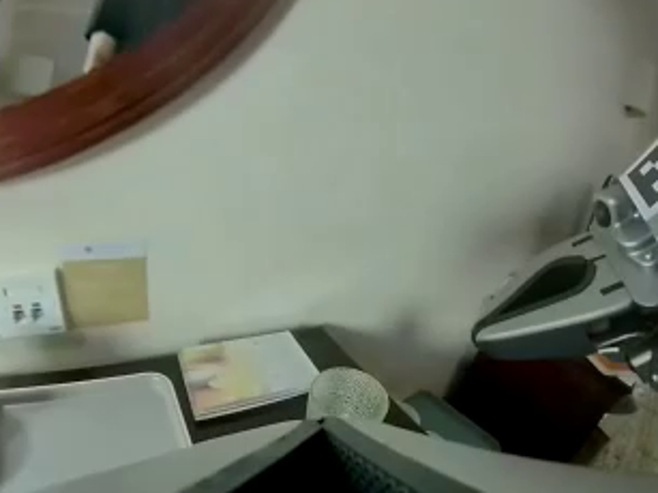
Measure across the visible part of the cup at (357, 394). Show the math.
Real size ≈ 8.1 cm
Edges: (310, 392), (389, 396)
Apparent size = sqrt((389 - 310)^2 + (396 - 392)^2) = 79 px
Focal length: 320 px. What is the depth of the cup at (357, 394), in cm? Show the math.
Distance from the camera = focal length * real size / apparent size = 320 * 8.1 / 79 = 32.8 cm
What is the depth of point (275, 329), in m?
0.531
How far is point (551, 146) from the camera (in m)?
0.859
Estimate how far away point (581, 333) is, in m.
0.154
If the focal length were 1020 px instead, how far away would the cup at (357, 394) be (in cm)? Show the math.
Distance from the camera = focal length * real size / apparent size = 1020 * 8.1 / 79 = 104.6 cm
